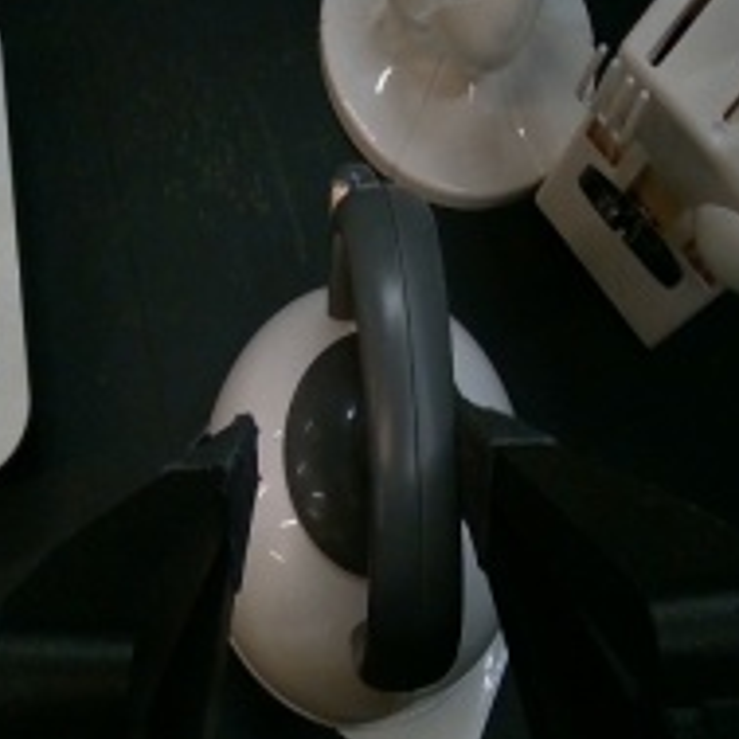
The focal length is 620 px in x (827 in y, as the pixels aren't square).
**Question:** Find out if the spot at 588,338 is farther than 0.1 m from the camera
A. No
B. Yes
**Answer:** B.

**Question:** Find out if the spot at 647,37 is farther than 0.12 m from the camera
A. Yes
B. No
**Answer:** A.

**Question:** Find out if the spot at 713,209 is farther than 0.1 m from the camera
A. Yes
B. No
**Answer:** A.

